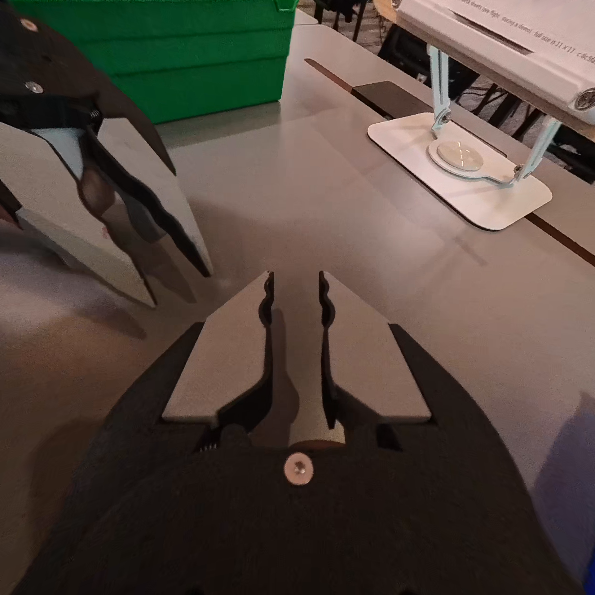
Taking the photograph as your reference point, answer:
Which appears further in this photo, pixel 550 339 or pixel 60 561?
pixel 550 339

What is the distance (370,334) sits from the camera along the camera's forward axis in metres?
0.089

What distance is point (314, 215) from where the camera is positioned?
258 mm

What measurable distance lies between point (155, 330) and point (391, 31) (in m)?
2.987

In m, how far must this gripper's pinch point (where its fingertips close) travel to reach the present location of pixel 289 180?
0.174

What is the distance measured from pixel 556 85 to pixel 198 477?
0.295 meters

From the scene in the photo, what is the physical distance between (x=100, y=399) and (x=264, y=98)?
1.312 ft

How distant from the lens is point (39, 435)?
5.50 inches

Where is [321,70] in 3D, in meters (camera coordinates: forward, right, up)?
(0.443, 0.042, 0.403)

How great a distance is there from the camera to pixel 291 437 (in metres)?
0.155

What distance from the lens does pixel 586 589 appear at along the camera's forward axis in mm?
136

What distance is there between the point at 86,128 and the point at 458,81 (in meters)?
2.562

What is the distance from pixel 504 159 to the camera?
0.359 m

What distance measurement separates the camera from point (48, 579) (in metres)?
0.040

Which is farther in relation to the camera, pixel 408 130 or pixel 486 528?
pixel 408 130

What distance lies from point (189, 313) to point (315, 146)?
0.268 metres

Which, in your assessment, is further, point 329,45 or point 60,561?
point 329,45

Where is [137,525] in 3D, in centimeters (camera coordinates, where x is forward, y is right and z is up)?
(4.2, -2.7, -3.9)

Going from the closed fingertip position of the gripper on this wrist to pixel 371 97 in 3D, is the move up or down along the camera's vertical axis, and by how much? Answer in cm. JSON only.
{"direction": "up", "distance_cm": 31.8}

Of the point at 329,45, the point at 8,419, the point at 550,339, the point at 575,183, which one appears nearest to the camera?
the point at 8,419

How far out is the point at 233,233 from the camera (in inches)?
9.12

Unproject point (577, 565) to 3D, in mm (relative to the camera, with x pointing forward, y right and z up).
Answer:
(142, 159, -152)

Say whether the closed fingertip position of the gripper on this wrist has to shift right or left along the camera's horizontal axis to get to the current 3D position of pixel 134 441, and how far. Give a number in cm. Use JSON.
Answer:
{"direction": "left", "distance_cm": 3.7}

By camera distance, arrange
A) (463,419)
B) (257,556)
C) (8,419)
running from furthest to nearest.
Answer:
(8,419) → (463,419) → (257,556)

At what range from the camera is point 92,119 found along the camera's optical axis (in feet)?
0.452

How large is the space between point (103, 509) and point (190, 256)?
0.130 m

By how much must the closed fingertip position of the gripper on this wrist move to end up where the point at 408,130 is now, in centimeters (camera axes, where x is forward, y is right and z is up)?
(21.4, 16.3, 23.0)
